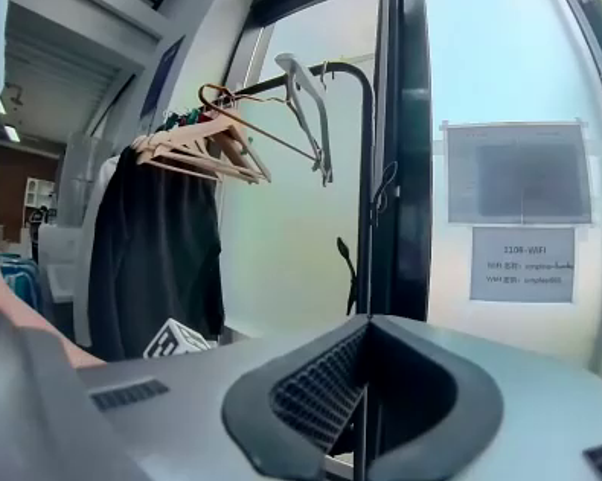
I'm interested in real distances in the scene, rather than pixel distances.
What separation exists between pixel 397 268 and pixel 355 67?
0.539 meters

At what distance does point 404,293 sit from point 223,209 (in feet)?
2.999

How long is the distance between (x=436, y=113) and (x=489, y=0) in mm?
573

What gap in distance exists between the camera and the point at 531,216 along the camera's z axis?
0.403m

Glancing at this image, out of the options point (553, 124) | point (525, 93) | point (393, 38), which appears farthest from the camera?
point (393, 38)

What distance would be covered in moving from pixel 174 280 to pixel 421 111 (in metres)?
0.977

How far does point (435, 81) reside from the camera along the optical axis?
1.759 feet

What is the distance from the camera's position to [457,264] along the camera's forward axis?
0.537 metres

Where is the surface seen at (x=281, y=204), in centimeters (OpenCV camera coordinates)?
(-8.1, -14.0, 93.1)

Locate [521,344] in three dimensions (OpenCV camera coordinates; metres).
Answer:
(0.562, 0.325, 0.429)

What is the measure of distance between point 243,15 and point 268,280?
1.459 m

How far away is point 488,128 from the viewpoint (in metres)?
0.452

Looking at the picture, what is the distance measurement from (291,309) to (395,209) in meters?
0.552

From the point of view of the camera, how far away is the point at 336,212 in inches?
30.71

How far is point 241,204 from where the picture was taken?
107.9 cm

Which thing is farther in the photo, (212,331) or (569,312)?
(212,331)

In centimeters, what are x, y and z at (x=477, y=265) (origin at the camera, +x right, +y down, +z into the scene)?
(46.1, 8.8, 50.2)

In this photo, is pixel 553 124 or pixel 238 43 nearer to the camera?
pixel 553 124

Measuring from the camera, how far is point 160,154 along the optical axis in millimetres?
448

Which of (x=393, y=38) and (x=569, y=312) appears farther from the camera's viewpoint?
(x=393, y=38)

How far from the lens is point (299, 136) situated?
2.877 feet

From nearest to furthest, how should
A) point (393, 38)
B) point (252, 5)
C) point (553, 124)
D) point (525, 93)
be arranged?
point (553, 124) → point (525, 93) → point (393, 38) → point (252, 5)

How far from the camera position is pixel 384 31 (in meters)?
0.554
